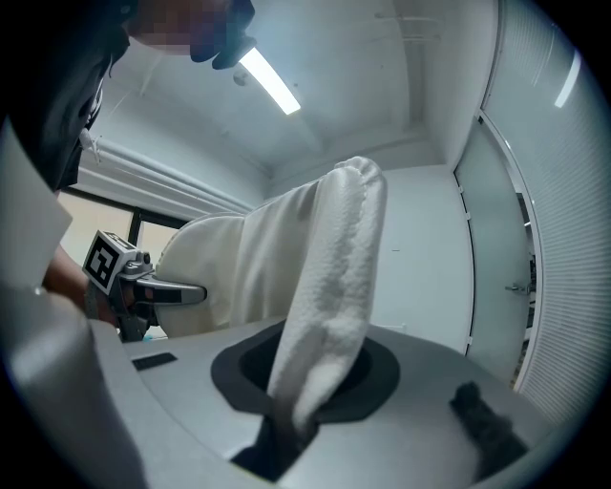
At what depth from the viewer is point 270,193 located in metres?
2.879

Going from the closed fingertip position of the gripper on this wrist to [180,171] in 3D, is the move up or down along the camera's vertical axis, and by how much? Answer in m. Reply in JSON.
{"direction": "up", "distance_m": 1.047}

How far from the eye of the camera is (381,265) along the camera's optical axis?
163.8 centimetres

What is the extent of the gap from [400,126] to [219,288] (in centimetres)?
299.0

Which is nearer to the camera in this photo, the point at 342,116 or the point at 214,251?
the point at 214,251

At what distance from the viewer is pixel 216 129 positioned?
5.916ft

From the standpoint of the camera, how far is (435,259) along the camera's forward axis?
1327 millimetres

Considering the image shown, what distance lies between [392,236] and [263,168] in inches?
107.69

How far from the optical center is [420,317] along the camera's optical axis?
130.5cm

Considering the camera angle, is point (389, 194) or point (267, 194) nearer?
point (389, 194)

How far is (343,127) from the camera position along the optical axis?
6.662 feet

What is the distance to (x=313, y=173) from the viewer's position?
8.046ft

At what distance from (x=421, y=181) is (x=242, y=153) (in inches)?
116.58

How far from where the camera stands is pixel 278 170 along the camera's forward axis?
2893mm

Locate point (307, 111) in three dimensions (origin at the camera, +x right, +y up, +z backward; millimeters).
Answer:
(-2, 2043, -1752)

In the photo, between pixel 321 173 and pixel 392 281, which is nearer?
pixel 392 281

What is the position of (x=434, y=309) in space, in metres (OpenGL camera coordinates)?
(1.448, -0.756, -1.239)

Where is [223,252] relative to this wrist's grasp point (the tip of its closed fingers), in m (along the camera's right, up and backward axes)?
(-0.115, 0.040, -0.085)

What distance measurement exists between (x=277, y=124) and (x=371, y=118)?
5.117 feet

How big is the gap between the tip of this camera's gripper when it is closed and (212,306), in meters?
0.144

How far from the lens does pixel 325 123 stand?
6.492ft

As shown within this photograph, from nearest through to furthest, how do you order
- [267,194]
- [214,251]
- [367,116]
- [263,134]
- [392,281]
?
1. [214,251]
2. [392,281]
3. [367,116]
4. [263,134]
5. [267,194]

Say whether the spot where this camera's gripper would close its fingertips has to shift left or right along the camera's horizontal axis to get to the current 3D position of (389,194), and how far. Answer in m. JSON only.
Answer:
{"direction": "right", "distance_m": 1.086}

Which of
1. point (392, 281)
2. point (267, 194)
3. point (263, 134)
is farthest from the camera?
point (267, 194)

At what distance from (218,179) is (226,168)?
10.87 inches

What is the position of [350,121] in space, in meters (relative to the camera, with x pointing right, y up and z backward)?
(0.711, 2.029, -1.914)

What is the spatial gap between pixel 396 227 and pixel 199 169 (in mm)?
2844
